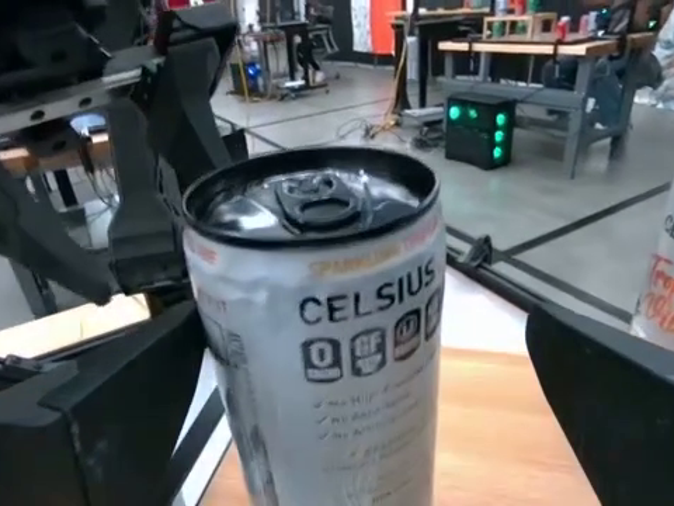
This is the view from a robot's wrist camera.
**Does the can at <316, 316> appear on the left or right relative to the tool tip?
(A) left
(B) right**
A

